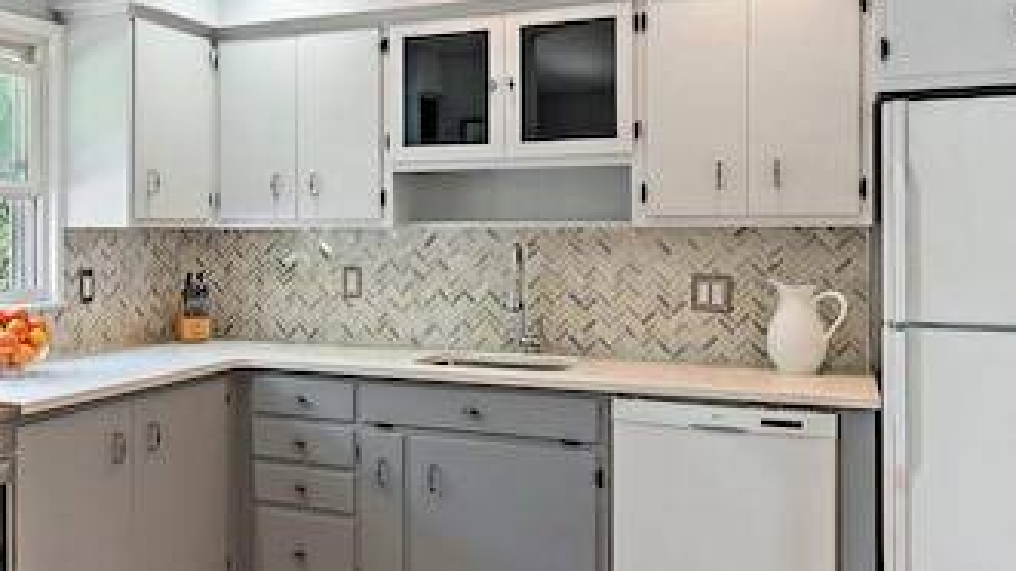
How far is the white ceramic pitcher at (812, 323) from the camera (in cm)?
323.8
